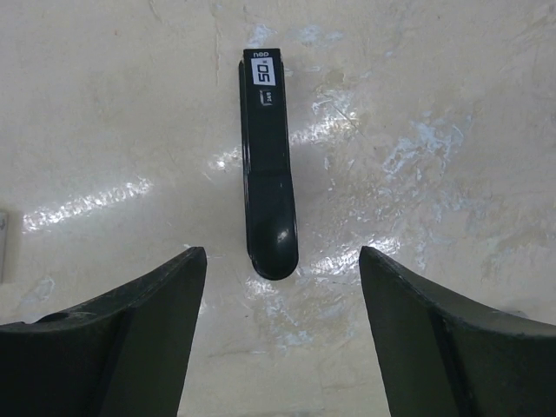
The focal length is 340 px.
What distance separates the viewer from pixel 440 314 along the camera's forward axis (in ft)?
0.251

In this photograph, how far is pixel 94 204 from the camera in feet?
0.816

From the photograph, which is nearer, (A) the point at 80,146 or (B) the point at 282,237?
(B) the point at 282,237

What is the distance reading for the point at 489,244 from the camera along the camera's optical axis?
0.274 m

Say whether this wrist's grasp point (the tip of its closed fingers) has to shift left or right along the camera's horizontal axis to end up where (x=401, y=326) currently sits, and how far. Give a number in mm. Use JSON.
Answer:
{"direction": "right", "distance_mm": 35}

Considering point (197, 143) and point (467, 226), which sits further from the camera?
point (467, 226)

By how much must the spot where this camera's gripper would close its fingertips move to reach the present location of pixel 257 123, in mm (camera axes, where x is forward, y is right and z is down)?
(55, -15, -72)

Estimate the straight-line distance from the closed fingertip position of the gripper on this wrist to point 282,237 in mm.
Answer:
46

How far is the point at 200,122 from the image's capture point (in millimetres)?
248

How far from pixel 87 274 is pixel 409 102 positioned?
0.275 m

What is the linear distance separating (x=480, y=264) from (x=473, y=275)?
0.42 inches

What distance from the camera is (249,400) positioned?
0.275m

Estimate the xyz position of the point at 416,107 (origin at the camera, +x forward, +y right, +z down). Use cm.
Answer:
(25.8, 10.0, -8.1)

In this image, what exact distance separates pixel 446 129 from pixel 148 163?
0.741 ft

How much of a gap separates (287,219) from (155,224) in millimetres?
113

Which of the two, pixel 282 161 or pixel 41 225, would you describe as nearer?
pixel 282 161

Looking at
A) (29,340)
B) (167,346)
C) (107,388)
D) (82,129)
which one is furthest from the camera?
(82,129)

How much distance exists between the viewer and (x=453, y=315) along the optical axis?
0.075 metres

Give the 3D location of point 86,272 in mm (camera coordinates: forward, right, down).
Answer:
(254, -149, 44)

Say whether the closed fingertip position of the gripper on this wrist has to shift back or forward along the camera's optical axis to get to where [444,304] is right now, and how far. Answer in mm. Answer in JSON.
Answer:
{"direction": "back", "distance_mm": 65}

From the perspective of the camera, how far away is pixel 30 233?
248 millimetres

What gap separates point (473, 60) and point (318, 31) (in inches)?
4.73

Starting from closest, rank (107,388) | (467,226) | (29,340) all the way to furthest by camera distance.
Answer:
1. (29,340)
2. (107,388)
3. (467,226)

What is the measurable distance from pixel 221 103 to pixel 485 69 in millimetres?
201

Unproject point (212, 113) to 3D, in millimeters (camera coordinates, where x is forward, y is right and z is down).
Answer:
(248, -53, -73)

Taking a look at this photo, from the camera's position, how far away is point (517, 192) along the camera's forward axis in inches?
10.67

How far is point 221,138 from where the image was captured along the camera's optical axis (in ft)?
0.820
